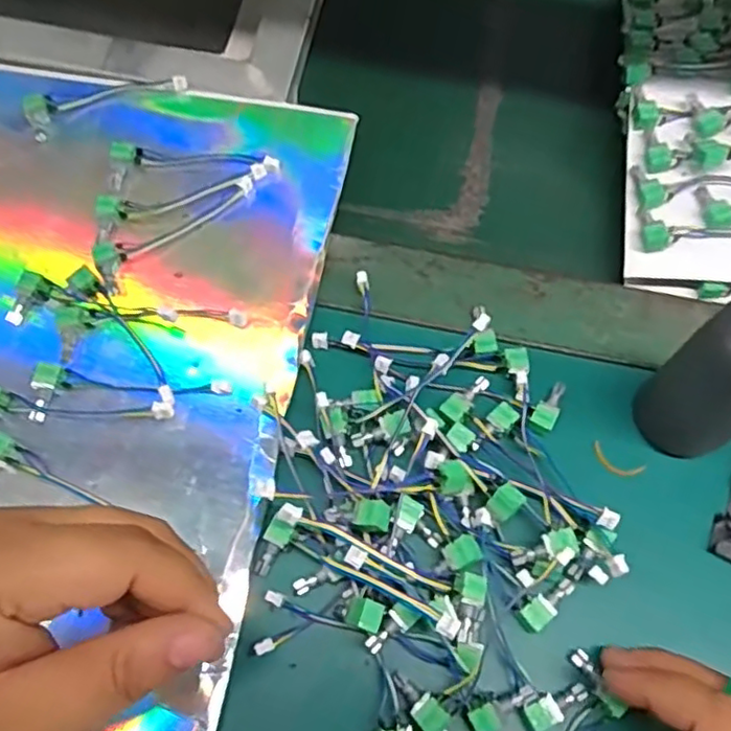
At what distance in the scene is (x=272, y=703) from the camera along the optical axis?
0.847 feet

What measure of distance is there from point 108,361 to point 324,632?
16.9 centimetres

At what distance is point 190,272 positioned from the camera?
1.130 ft

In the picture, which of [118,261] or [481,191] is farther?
[481,191]

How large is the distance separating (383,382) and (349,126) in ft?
0.53

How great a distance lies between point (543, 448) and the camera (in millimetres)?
311

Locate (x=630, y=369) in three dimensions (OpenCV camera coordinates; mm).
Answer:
(136, 3, 335)

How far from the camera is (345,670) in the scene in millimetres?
265

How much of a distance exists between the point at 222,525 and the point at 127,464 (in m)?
0.05

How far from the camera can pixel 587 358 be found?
33.5 centimetres

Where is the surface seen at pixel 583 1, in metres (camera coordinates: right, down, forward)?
(0.159, -0.265, 0.495)

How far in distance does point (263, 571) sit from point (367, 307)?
0.14m

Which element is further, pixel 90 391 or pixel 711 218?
pixel 711 218

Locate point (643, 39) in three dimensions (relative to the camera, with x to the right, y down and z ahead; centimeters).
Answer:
(17.3, -20.2, 41.9)

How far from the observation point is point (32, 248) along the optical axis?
0.35 m

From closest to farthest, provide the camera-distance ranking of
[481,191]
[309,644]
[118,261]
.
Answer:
[309,644]
[118,261]
[481,191]

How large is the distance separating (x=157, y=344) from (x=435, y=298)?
5.74 inches

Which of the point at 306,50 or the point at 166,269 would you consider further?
the point at 306,50

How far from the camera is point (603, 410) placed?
323 mm

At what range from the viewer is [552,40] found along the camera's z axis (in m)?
0.49

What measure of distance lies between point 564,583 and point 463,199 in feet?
0.76

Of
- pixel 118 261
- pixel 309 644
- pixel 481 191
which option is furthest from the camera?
pixel 481 191

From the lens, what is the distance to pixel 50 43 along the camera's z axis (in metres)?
0.39
